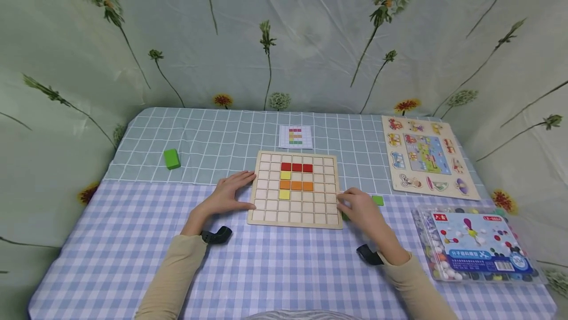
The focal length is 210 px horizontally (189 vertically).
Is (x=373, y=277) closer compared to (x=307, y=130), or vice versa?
(x=373, y=277)

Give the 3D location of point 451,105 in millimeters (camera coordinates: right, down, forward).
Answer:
(565, -209, 715)

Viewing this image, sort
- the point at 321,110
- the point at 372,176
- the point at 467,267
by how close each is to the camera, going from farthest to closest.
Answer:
the point at 321,110 → the point at 372,176 → the point at 467,267

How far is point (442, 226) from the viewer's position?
45.4 cm

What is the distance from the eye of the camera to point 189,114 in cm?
65.4

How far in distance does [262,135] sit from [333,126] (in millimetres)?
229

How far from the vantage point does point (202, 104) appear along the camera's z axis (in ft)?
2.322

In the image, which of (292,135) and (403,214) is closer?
(403,214)

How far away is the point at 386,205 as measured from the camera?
0.523m

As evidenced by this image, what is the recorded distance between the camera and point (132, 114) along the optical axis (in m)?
0.646

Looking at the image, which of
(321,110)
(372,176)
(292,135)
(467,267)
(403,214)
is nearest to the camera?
(467,267)

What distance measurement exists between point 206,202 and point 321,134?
0.387 meters

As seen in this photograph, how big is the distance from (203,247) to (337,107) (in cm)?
61.2

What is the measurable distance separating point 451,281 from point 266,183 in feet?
1.498

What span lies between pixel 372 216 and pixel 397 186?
0.627 feet

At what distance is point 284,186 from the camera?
53.1 cm

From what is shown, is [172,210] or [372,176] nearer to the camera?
[172,210]

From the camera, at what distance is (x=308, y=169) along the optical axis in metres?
0.563

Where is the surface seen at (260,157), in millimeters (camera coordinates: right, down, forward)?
(-74, -7, 577)

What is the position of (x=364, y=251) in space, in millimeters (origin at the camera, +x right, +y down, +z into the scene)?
(163, 212, 434)

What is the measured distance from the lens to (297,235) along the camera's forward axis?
0.474 m

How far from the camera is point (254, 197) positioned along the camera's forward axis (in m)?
0.512

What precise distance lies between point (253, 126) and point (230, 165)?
16.2cm
